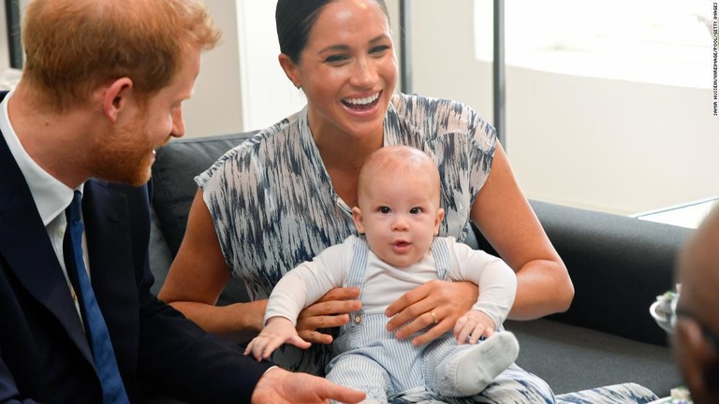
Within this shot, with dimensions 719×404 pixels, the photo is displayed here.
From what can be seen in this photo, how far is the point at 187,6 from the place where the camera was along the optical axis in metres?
1.80

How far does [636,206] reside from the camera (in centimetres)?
567

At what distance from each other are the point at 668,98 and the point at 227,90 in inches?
88.5

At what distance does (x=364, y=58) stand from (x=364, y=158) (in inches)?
9.4

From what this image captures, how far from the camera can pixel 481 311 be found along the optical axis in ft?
6.73

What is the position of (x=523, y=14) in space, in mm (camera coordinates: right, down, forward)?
(879, -1004, 5727)

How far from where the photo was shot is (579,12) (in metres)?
5.82

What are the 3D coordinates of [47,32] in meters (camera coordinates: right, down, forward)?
(-0.49, -0.27, 1.69)

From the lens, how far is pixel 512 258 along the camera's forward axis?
7.86 feet

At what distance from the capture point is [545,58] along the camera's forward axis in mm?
5855

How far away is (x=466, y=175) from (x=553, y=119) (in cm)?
355

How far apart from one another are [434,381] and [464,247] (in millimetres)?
329

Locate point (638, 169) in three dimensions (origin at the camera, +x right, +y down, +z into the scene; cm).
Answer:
(145, -17, 559)

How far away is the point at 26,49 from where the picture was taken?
5.75 ft

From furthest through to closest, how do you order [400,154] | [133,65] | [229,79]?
[229,79], [400,154], [133,65]

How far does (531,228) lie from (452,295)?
36 centimetres

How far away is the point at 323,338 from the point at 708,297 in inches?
59.0

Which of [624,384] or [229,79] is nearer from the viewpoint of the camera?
[624,384]

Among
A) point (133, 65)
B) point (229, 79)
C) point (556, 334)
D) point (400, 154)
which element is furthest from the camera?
point (229, 79)

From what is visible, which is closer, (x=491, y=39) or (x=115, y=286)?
(x=115, y=286)

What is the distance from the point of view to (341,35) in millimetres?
2205

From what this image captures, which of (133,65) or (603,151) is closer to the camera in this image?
(133,65)

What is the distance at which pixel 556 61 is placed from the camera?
5.83 metres
